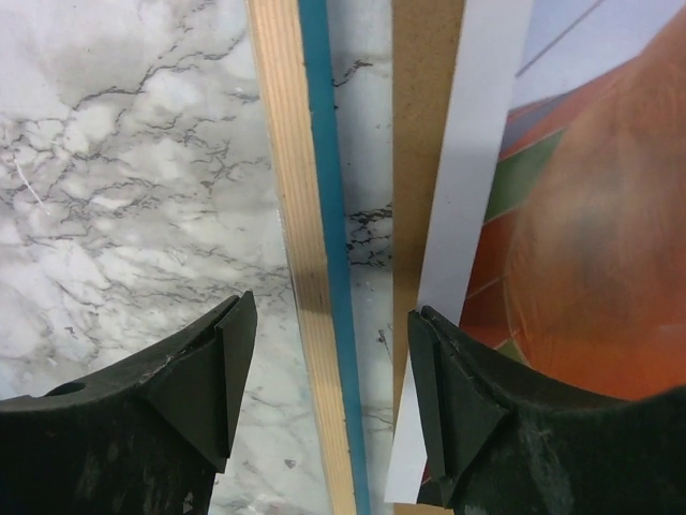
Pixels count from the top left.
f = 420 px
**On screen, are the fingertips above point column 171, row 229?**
No.

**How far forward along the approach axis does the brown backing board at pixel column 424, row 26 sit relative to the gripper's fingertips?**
Around 4 centimeters.

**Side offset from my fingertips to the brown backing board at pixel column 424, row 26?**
Right 3 centimeters.

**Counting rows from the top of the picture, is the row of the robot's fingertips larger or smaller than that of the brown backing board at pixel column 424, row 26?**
Larger.

